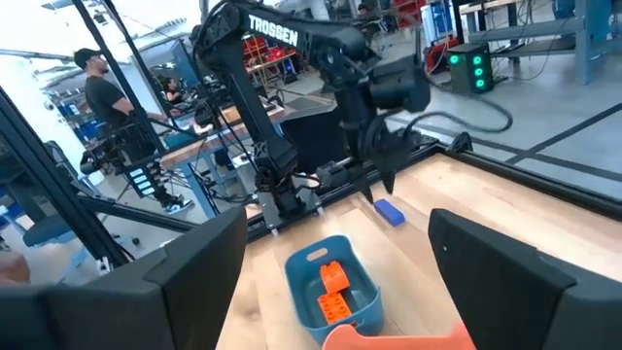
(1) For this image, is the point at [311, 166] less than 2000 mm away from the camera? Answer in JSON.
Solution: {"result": false}
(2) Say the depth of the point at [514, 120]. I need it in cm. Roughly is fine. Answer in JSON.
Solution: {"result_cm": 256}
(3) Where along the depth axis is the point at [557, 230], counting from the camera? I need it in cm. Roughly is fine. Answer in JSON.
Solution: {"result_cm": 42}
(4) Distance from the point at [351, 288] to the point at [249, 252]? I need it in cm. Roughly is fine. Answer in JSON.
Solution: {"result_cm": 26}
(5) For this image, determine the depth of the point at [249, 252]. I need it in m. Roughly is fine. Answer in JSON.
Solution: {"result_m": 0.63}
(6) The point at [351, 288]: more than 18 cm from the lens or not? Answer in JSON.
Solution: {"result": true}
